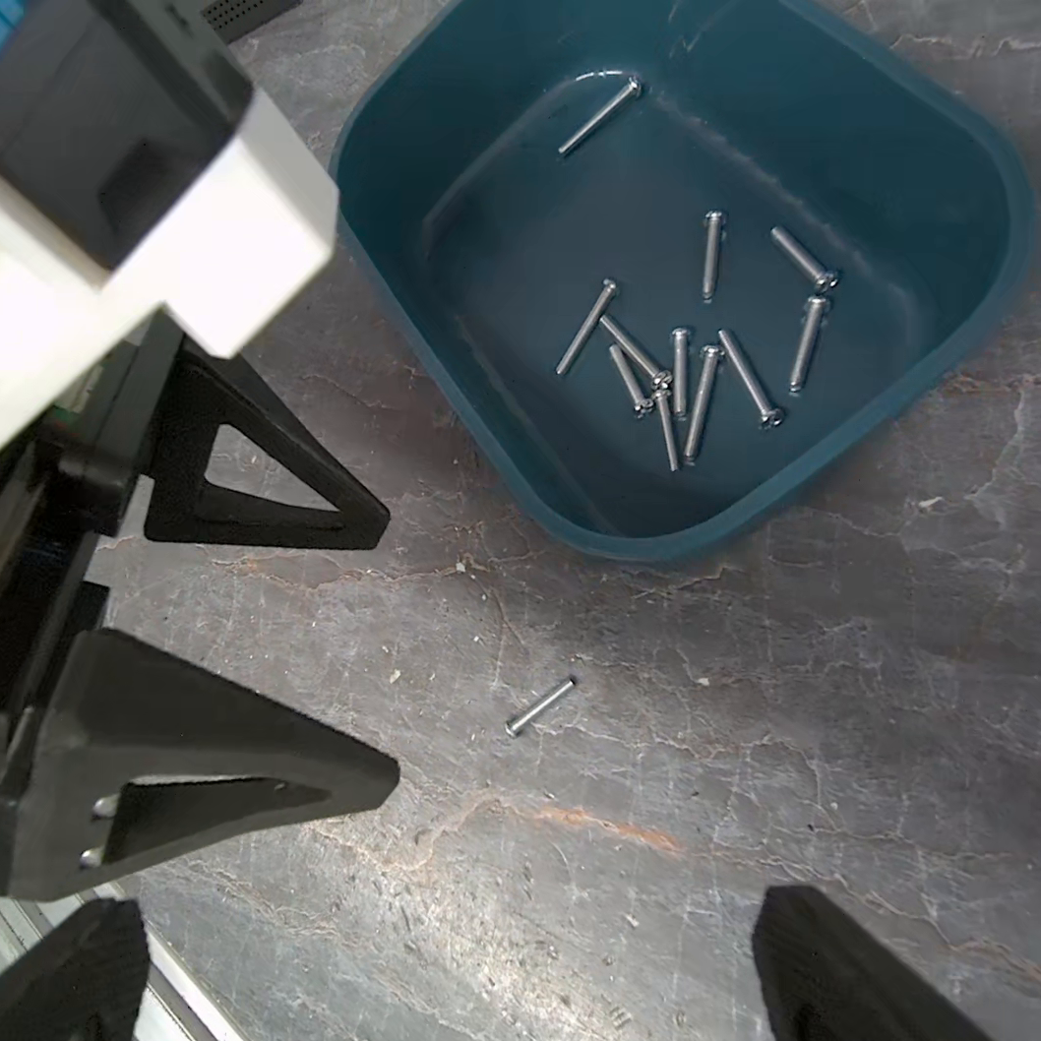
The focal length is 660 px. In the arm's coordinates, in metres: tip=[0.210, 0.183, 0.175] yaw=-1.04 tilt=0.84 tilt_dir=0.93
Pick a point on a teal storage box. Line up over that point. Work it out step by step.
Teal storage box: at (781, 125)
Spot straight below the gripper: (636, 850)
Gap right in the image ≈ 0.079 m
Gap up in the image ≈ 0.248 m
Image right, in the arm's axes = (cos(yaw), sin(yaw)) = (cos(-1.04), sin(-1.04)) = (0.506, -0.862)
Image up, in the arm's axes = (-sin(yaw), cos(yaw)) = (0.862, 0.506)
Move = gap right * image right + gap up * image up = 0.079 * (0.506, -0.862) + 0.248 * (0.862, 0.506) = (0.254, 0.057) m
Goal = tip + move = (0.210, 0.183) + (0.254, 0.057) = (0.464, 0.240) m
Length of the move = sqrt(0.254^2 + 0.057^2) = 0.260 m
Lined up already (within 0.02 m)? 0.260 >= 0.02, so no
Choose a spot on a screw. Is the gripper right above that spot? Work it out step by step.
Screw: at (611, 284)
Spot straight below the gripper: (636, 850)
Gap right in the image ≈ 0.009 m, ignoring height (the point only appears left of the landing spot because of the viewpoint)
Gap up in the image ≈ 0.220 m
Image right, in the arm's axes = (cos(yaw), sin(yaw)) = (cos(-1.04), sin(-1.04)) = (0.506, -0.862)
Image up, in the arm's axes = (-sin(yaw), cos(yaw)) = (0.862, 0.506)
Move = gap right * image right + gap up * image up = 0.009 * (0.506, -0.862) + 0.220 * (0.862, 0.506) = (0.194, 0.104) m
Goal = tip + move = (0.210, 0.183) + (0.194, 0.104) = (0.404, 0.287) m
Length of the move = sqrt(0.194^2 + 0.104^2) = 0.220 m
Lined up (within 0.02 m)? 0.220 >= 0.02, so no
